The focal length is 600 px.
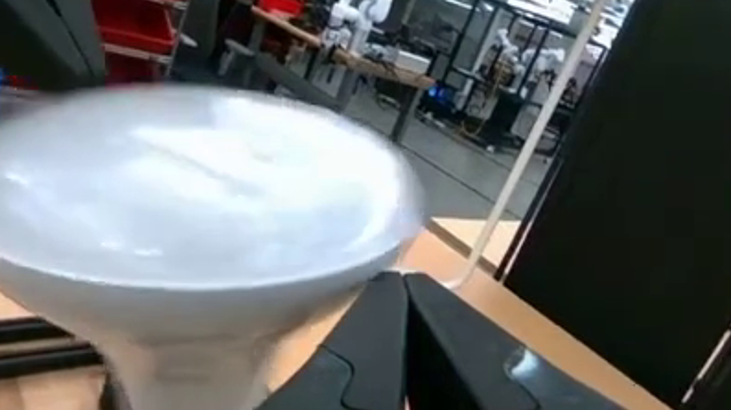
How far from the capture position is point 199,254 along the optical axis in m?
0.10

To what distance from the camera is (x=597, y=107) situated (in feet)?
4.21

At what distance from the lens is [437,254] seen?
137.2cm

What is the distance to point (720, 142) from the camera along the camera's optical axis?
1.09 meters

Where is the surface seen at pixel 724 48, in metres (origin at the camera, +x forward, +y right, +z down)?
(1.096, 0.656, -0.287)

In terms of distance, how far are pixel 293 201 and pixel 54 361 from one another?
64.6 centimetres

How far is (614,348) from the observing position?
1211mm

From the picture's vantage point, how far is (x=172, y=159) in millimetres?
122

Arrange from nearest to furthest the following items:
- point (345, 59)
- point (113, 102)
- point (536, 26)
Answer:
point (113, 102), point (345, 59), point (536, 26)

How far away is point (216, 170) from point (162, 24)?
3.67m

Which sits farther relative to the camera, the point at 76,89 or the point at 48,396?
the point at 48,396

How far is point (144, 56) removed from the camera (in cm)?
343.2

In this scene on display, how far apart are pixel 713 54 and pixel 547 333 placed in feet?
2.02

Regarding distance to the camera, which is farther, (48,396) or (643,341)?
(643,341)

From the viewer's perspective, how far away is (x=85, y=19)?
0.15 metres

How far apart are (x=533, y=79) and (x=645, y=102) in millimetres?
4710

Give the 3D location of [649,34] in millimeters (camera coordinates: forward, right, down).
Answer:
(1206, 572, -346)

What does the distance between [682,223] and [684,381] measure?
0.29 meters

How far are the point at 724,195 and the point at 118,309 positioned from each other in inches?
47.08

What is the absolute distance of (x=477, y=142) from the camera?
592.5cm

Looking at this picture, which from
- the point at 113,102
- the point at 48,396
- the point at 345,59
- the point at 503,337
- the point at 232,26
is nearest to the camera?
the point at 503,337

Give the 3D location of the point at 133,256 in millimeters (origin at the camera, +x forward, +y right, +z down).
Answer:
(101, -40, 9)

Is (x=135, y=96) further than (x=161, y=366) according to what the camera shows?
Yes
